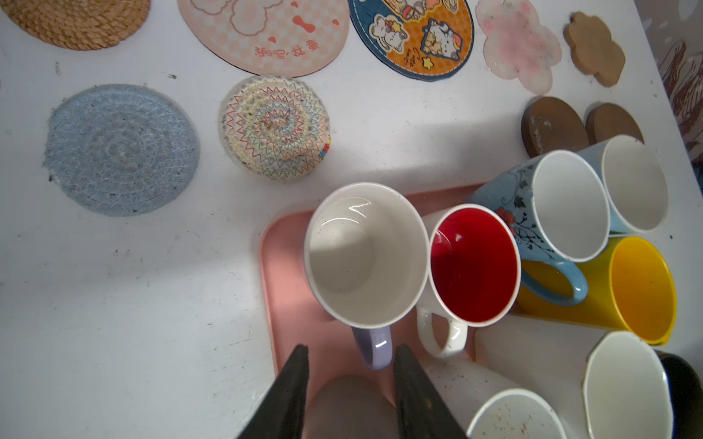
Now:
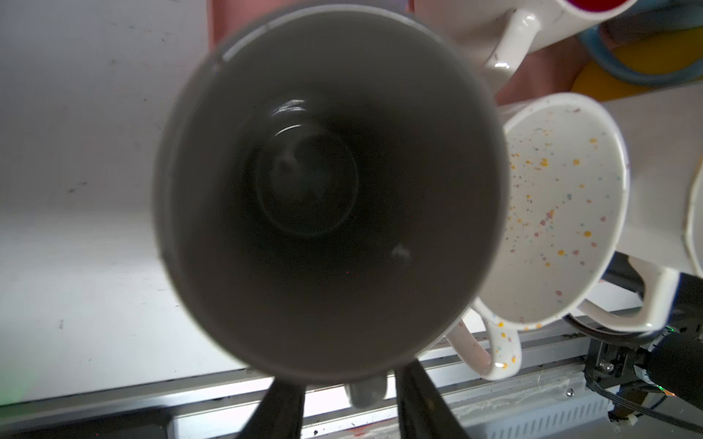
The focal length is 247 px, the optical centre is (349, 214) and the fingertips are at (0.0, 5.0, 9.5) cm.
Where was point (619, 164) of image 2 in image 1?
[548, 414]
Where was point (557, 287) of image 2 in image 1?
out of view
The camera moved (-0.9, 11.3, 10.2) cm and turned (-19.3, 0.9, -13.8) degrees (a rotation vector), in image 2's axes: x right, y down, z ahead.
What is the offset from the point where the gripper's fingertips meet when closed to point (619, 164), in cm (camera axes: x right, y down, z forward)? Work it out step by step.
In image 1: (548, 414)
Lens distortion: small, but non-square pixels can throw off triangulation
Depth by eye ≈ 10.5 cm
Right of the camera = (x − centre x) × depth / focal length = (619 − 349) × 10.5 / 247 = 11.5 cm
Down from the camera = (y − centre y) × depth / focal length = (164 − 214) × 10.5 / 247 = -2.1 cm
Offset = (right, down, depth) − fingertips = (11.5, -2.1, 10.5) − (0.0, 5.0, 9.5) = (11.5, -7.1, 1.0) cm
Between the fingers? no
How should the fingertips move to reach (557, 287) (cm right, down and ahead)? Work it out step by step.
In image 1: out of view, so can't triangulate
Depth by eye ≈ 11.8 cm
Right of the camera ≈ 9.9 cm
Down from the camera ≈ 3.3 cm
Offset = (right, down, depth) − fingertips = (9.9, 3.3, 11.8) − (0.0, 5.0, 9.5) = (9.9, -1.7, 2.3) cm
Between the fingers? no
